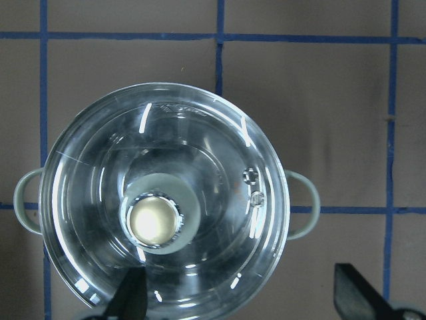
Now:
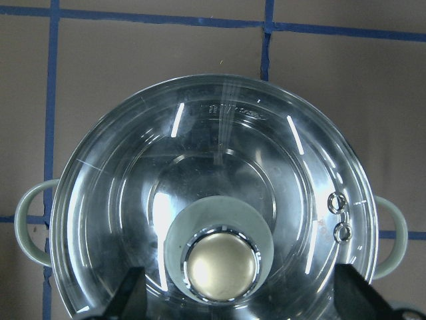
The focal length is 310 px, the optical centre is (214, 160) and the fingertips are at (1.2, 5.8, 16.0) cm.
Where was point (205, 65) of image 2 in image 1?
[169, 72]
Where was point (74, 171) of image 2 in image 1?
[55, 160]
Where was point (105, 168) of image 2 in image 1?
[82, 158]
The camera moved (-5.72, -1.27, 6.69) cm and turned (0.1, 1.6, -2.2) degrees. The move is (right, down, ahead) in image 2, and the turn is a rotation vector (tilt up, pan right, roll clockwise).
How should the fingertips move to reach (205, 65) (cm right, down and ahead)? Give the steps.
Match in image 1: (169, 72)
Lens distortion: small
With the camera's turn undone = (169, 72) rotated by (-0.1, -1.6, 2.2) degrees = (164, 70)
Shift in x = 164 - 205 = -41 px
Pixels from centre = 164 - 214 = -50 px
Depth = (focal length × move right - pixels from centre × move ahead) / shift = (310 × (-5.72) - (-50) × 6.69) / (-41) = (-1773.2 - (-334.5)) / (-41) = -1438.7 / (-41) = 35.1 cm
Right of the camera = (x - centre x) × depth / focal length = (205 - 214) × 35.1 / 310 = -1.0 cm
Down from the camera = (y - centre y) × depth / focal length = (65 - 160) × 35.1 / 310 = -10.8 cm
From the fingertips = (right, down, depth) - fingertips = (-1.0, -10.8, 35.1) - (1.2, 5.8, 16.0) = (-2.2, -16.6, 19.1) cm
Would closing now pinch that exact spot? no
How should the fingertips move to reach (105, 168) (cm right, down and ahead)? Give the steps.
Match in image 1: (82, 158)
Lens distortion: small
With the camera's turn undone = (82, 158) rotated by (-0.1, -1.6, 2.2) degrees = (72, 153)
Shift in x = 72 - 105 = -33 px
Pixels from centre = 72 - 214 = -142 px
Depth = (focal length × move right - pixels from centre × move ahead) / shift = (310 × (-5.72) - (-142) × 6.69) / (-33) = (-1773.2 - (-949.98)) / (-33) = -823.22 / (-33) = 24.9 cm
Right of the camera = (x - centre x) × depth / focal length = (105 - 214) × 24.9 / 310 = -8.8 cm
Down from the camera = (y - centre y) × depth / focal length = (168 - 160) × 24.9 / 310 = 0.6 cm
From the fingertips = (right, down, depth) - fingertips = (-8.8, 0.6, 24.9) - (1.2, 5.8, 16.0) = (-10.0, -5.2, 8.9) cm
Would closing now pinch that exact spot? no
